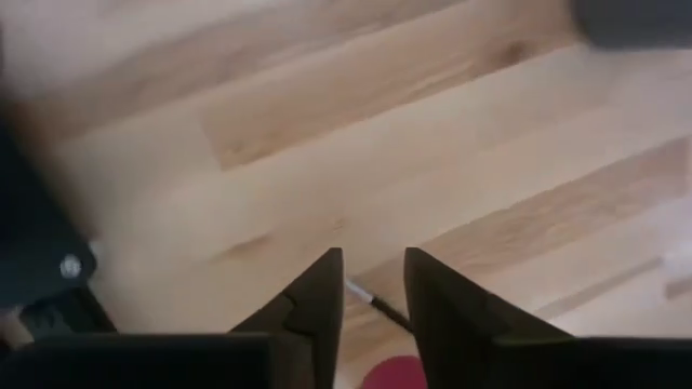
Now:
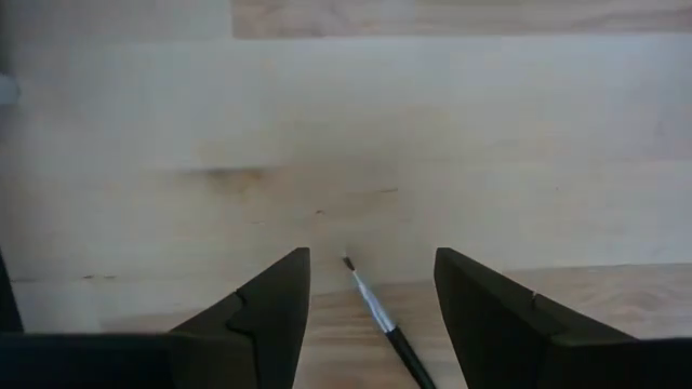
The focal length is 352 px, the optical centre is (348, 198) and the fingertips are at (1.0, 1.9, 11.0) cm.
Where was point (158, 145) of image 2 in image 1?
[201, 243]
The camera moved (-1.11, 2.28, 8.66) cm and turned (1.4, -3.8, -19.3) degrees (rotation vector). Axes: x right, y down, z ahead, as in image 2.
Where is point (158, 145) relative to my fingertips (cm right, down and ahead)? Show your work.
In image 1: (201, 243)
Lens distortion: small
Without the rotation = (201, 243) rotated by (-1.4, 3.8, 19.3) degrees = (219, 204)
Disparity in x = 219 - 158 = 61 px
Pixels from centre = 219 - 348 = -129 px
Depth = (focal length · move right - pixels from centre · move ahead) / disparity = (352 · (-1.11) - (-129) · 8.66) / 61 = (-390.72 - (-1117.14)) / 61 = 726.42 / 61 = 11.9 cm
Right of the camera = (x - centre x) · depth / focal length = (158 - 348) · 11.9 / 352 = -6.4 cm
Down from the camera = (y - centre y) · depth / focal length = (145 - 198) · 11.9 / 352 = -1.8 cm
From the fingertips = (right, down, depth) - fingertips = (-6.4, -1.8, 11.9) - (1.0, 1.9, 11.0) = (-7.4, -3.7, 0.9) cm
Would the fingertips close on that exact spot? no
